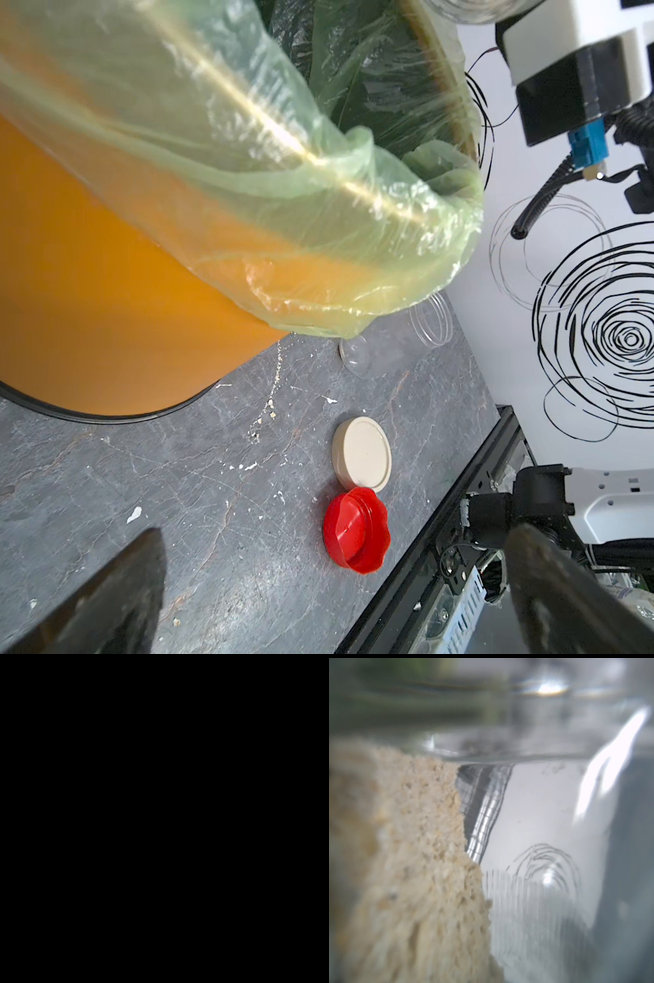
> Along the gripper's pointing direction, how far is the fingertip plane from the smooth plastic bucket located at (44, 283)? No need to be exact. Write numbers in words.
seven centimetres
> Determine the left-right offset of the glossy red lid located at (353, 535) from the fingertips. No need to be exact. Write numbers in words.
right two centimetres
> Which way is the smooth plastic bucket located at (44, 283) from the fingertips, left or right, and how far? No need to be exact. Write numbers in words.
left eleven centimetres
